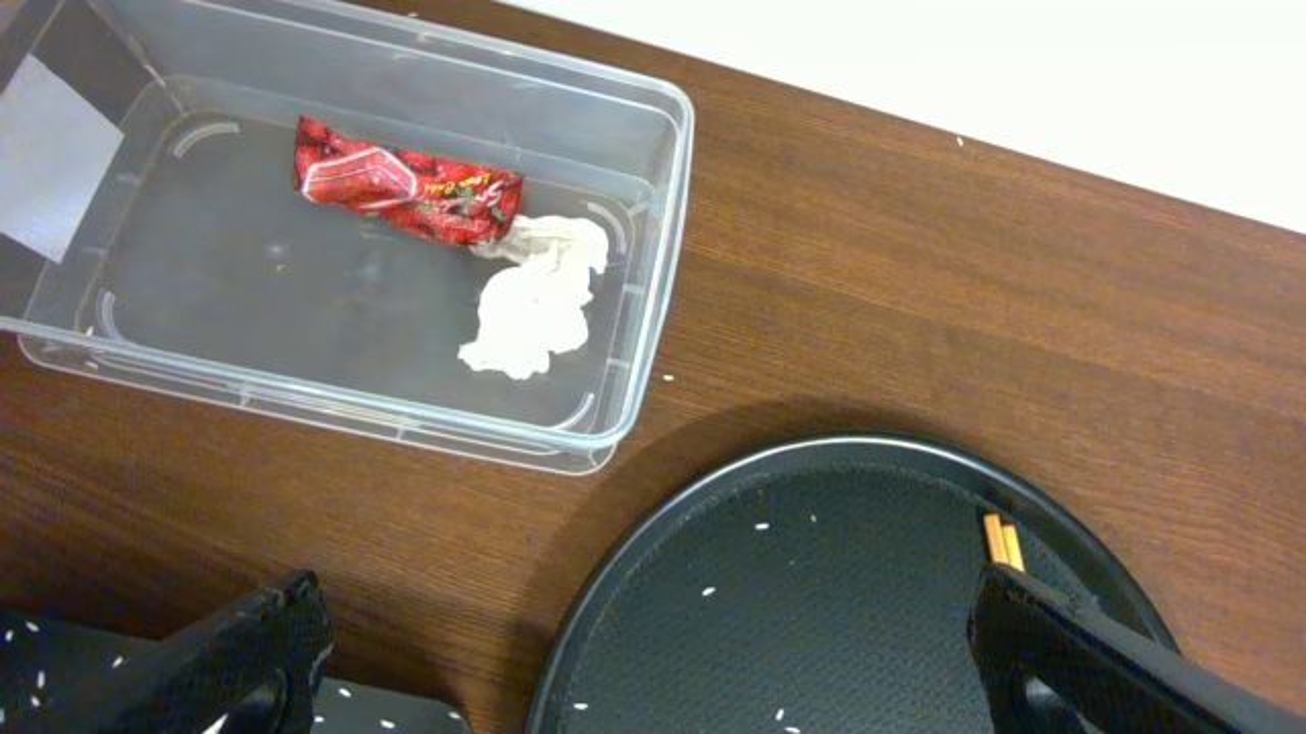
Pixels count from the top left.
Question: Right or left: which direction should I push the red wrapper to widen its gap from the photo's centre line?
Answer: left

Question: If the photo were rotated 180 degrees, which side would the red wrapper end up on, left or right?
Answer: right

